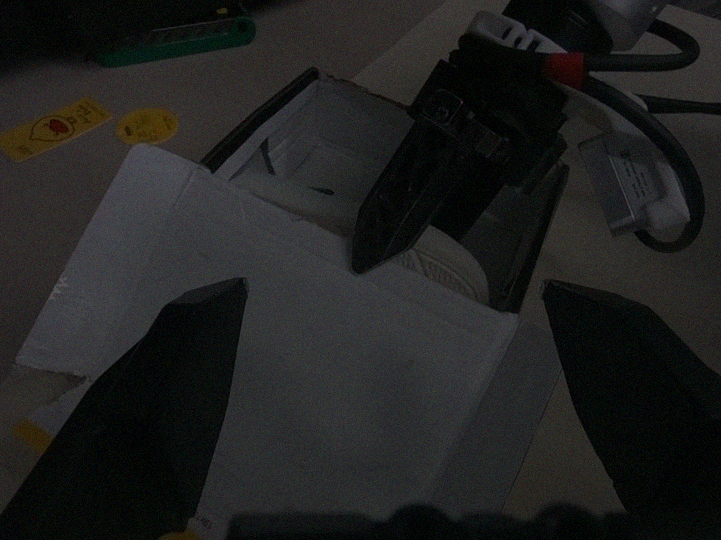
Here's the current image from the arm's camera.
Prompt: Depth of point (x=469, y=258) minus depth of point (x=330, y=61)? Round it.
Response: -0.21 meters.

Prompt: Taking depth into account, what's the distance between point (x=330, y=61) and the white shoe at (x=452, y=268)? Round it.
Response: 0.30 meters.

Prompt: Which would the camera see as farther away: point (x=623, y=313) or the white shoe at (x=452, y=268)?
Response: The white shoe at (x=452, y=268).

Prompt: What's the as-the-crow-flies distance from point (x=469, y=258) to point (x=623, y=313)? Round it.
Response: 0.13 meters.

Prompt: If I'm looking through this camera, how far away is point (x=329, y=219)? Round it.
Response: 0.21 meters.

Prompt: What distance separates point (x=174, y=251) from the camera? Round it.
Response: 0.19 meters.

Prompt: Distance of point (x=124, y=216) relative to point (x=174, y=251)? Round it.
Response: 0.03 meters.

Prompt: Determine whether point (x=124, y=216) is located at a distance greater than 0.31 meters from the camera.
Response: Nope.

